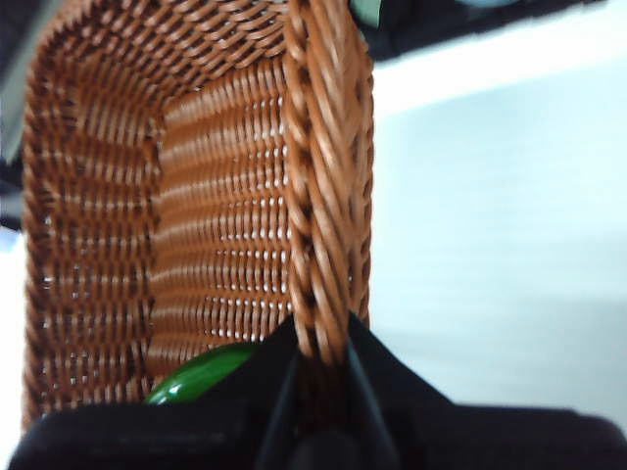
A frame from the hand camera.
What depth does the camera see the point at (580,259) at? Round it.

About 27cm from the camera.

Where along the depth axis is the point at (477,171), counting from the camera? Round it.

I'd say 34cm.

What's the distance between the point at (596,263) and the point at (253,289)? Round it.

Close to 20cm.

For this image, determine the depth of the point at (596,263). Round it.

The camera is 26cm from the point at (596,263).

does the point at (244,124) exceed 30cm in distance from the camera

No

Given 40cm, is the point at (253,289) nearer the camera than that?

Yes

